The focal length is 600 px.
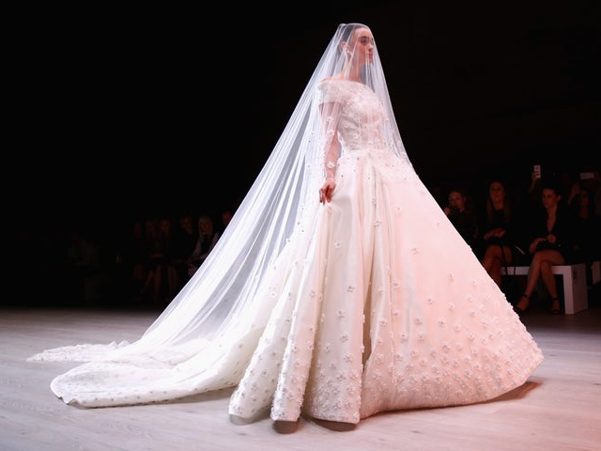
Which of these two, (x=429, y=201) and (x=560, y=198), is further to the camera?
(x=560, y=198)

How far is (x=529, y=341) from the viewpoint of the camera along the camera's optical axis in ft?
7.25

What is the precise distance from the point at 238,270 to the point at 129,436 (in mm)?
1043

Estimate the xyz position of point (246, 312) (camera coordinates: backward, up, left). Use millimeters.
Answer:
(-2379, -341, 212)

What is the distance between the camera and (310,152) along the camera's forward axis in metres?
2.44

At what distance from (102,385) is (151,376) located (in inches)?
7.4

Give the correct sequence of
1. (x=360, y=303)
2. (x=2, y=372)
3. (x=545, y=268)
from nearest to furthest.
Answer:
1. (x=360, y=303)
2. (x=2, y=372)
3. (x=545, y=268)

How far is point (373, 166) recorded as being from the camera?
88.5 inches

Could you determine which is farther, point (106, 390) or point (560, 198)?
point (560, 198)

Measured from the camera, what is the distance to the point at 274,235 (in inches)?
99.8

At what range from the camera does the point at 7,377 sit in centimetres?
279

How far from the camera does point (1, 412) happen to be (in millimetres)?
2141

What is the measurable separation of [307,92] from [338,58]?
0.21m

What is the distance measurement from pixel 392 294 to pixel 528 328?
6.87 ft

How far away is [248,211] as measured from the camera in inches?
106

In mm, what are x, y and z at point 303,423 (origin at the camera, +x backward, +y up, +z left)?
(-1862, -609, -10)

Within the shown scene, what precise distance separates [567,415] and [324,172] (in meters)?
1.12

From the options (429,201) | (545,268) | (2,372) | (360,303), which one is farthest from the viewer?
(545,268)

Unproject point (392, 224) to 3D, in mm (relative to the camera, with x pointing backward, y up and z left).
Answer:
(-2135, 5, -328)

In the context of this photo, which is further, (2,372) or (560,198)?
(560,198)

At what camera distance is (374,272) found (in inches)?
80.7

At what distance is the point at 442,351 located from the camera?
1.96 m

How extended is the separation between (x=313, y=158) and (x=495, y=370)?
105 centimetres
